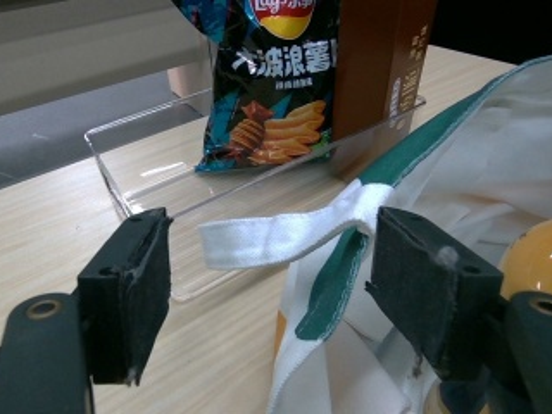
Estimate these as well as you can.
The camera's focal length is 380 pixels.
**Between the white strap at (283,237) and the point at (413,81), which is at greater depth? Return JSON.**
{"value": "point at (413,81)"}

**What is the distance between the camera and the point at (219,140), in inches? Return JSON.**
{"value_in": 13.7}

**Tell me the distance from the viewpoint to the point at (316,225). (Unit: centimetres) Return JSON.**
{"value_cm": 15.3}

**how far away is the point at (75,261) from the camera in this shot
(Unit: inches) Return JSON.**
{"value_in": 11.9}

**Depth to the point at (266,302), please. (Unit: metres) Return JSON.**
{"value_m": 0.269}

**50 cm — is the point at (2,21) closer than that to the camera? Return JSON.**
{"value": false}

